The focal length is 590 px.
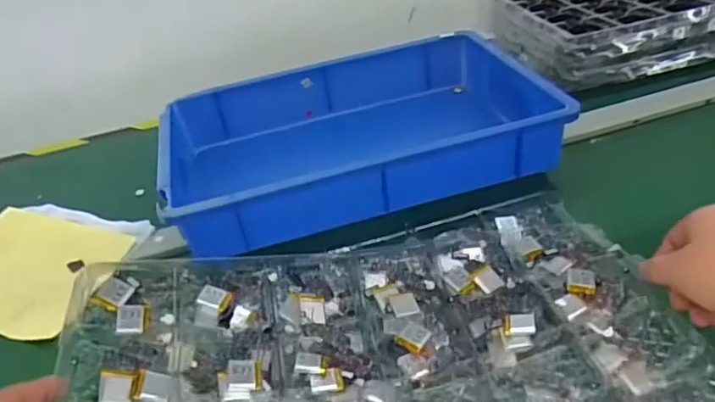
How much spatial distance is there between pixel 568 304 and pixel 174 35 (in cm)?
142.6

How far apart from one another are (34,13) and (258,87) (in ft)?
2.698

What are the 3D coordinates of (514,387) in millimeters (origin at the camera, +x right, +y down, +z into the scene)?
(109, 129, 409)

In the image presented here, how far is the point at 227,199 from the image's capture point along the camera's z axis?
554 mm

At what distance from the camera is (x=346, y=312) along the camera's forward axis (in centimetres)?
47.0

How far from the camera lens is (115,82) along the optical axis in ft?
5.029

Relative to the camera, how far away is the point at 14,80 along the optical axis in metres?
1.319

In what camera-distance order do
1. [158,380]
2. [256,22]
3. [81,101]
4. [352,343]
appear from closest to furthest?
1. [158,380]
2. [352,343]
3. [81,101]
4. [256,22]

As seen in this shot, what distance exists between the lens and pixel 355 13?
183.8 cm

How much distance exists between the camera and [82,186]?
0.847 meters

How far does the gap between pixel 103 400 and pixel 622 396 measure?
327mm

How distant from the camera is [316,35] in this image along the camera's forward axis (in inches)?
71.58

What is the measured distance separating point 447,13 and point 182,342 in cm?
161.7

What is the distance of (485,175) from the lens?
2.041ft

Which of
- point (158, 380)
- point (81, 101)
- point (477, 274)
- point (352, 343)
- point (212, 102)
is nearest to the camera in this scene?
point (158, 380)

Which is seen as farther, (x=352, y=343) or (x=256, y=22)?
(x=256, y=22)

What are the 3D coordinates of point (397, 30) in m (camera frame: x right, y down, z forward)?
(0.128, -0.541, 1.873)

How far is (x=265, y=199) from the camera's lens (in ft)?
1.864

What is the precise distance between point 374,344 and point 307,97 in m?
0.441

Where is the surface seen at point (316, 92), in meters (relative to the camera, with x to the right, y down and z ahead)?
(-0.056, -0.148, 0.805)

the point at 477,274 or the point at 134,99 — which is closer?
the point at 477,274

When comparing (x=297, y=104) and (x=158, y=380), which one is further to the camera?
(x=297, y=104)

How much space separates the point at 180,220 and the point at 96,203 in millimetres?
343
